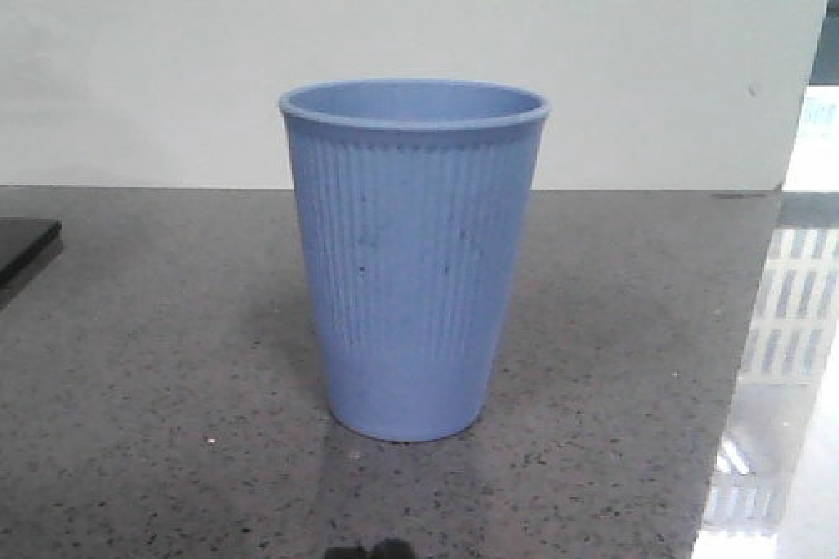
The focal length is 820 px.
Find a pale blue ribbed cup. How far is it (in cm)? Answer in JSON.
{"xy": [411, 251], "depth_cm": 23.8}
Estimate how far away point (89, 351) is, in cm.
34.1
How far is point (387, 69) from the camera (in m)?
0.535
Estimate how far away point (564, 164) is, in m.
0.563
